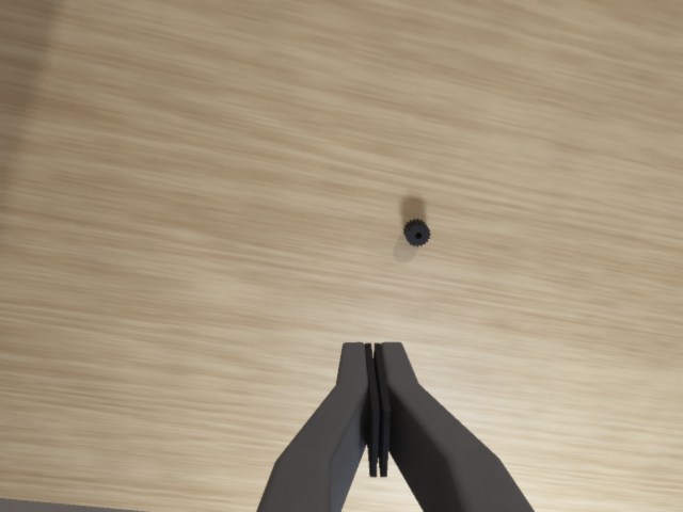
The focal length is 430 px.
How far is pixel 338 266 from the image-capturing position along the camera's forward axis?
0.361 metres

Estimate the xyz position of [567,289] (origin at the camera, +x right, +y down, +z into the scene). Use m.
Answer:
(0.198, 0.030, 0.380)

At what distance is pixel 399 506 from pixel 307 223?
1.157 feet

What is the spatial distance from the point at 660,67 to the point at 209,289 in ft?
1.242

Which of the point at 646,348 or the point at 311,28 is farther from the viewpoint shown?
the point at 646,348

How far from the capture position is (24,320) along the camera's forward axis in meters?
0.368

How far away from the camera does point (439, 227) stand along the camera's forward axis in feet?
1.150

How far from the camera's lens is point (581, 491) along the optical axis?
0.492 meters

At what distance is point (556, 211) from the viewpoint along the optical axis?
35.0 cm

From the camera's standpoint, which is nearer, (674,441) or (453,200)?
(453,200)

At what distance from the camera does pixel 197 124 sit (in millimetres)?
309

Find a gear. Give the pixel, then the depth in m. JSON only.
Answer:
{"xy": [416, 233], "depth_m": 0.337}

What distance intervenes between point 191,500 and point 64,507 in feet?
6.100

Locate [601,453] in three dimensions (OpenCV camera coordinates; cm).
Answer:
(28.1, 21.4, 46.8)

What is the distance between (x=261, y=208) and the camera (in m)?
0.337

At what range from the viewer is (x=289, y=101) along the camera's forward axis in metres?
0.306

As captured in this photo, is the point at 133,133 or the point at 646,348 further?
the point at 646,348

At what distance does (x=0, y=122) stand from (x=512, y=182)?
0.375m
